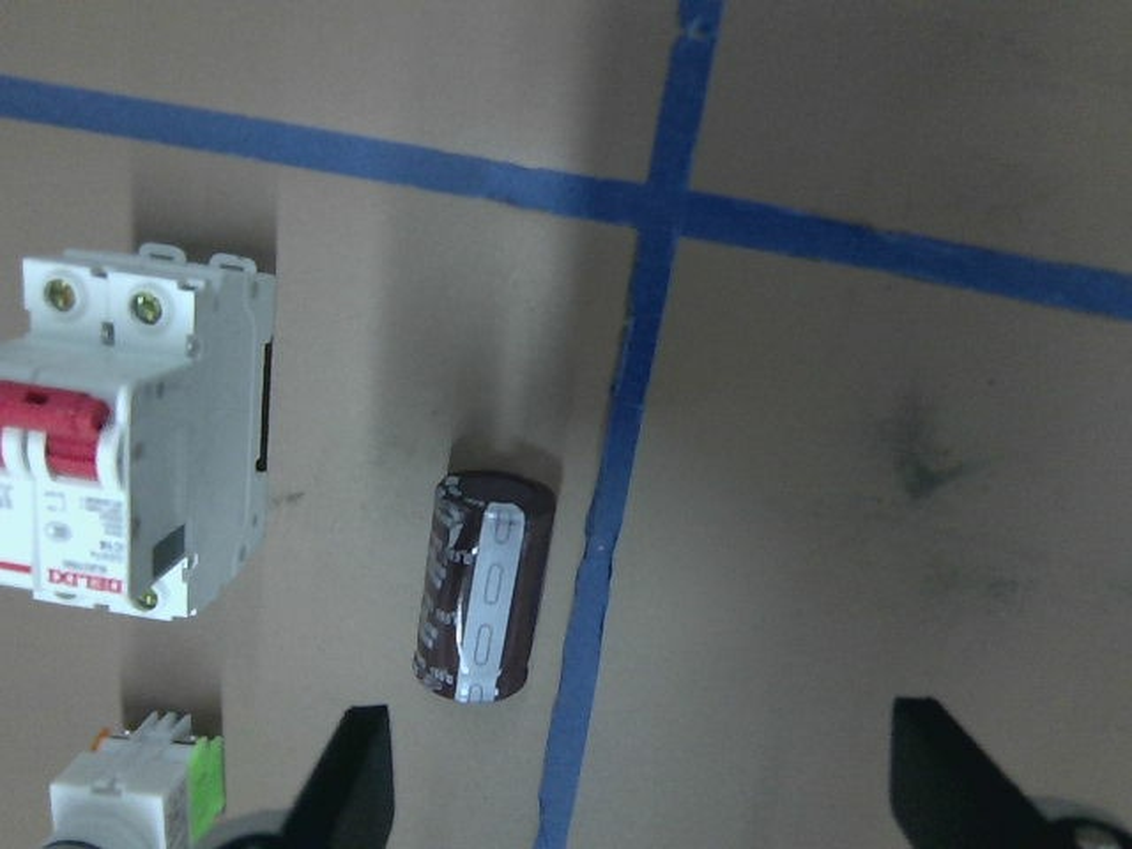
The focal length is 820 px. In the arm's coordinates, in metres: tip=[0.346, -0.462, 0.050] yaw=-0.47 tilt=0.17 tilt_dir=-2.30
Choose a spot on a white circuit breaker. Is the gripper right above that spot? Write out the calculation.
White circuit breaker: at (133, 443)
Going straight down, the gripper lands at: (626, 577)
Error right in the picture ≈ -0.090 m
Error up in the picture ≈ 0.058 m
Picture right, in the arm's axes = (cos(yaw), sin(yaw)) = (cos(-0.47), sin(-0.47)) = (0.892, -0.453)
Picture up, in the arm's axes = (-sin(yaw), cos(yaw)) = (0.453, 0.892)
Move = error right * picture right + error up * picture up = -0.090 * (0.892, -0.453) + 0.058 * (0.453, 0.892) = (-0.054, 0.093) m
New position = tip + move = (0.346, -0.462) + (-0.054, 0.093) = (0.292, -0.369) m
Distance to move = sqrt((-0.054)^2 + 0.093^2) = 0.108 m
Lined up (within 0.02 m)? 0.108 >= 0.02, so no
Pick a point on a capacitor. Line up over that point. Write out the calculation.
Capacitor: at (480, 584)
Going straight down, the gripper lands at: (626, 577)
Error right in the picture ≈ -0.035 m
Error up in the picture ≈ 0.013 m
Picture right, in the arm's axes = (cos(yaw), sin(yaw)) = (cos(-0.47), sin(-0.47)) = (0.892, -0.453)
Picture up, in the arm's axes = (-sin(yaw), cos(yaw)) = (0.453, 0.892)
Move = error right * picture right + error up * picture up = -0.035 * (0.892, -0.453) + 0.013 * (0.453, 0.892) = (-0.025, 0.027) m
New position = tip + move = (0.346, -0.462) + (-0.025, 0.027) = (0.321, -0.435) m
Distance to move = sqrt((-0.025)^2 + 0.027^2) = 0.037 m
Lined up before moving (within 0.02 m)? 0.037 >= 0.02, so no
